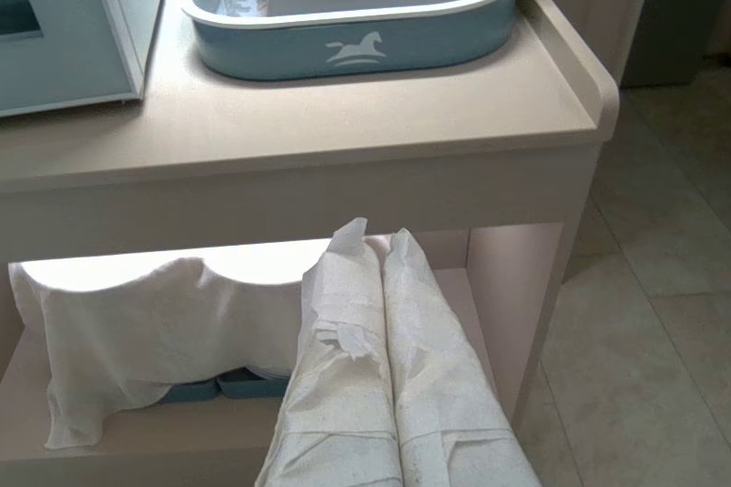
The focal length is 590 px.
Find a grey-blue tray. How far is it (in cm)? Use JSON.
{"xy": [433, 37], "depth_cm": 55.2}
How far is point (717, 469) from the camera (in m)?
1.188
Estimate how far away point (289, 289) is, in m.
0.737
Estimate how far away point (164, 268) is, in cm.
77.8
